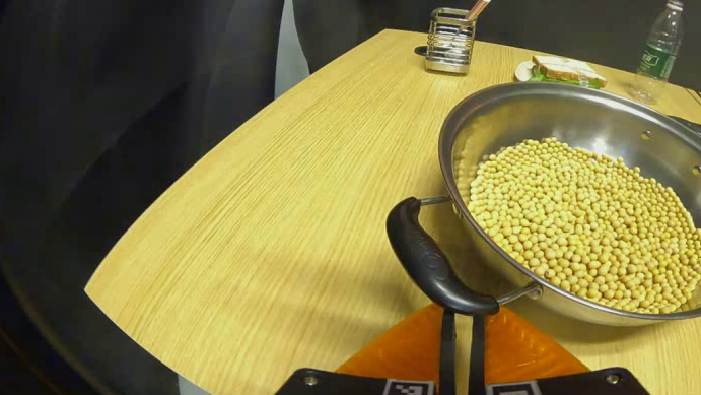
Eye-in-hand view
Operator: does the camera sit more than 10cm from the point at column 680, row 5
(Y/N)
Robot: Y
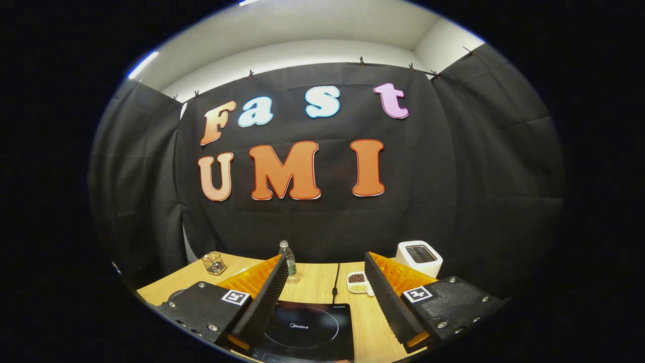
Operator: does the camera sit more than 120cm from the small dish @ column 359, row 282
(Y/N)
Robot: N
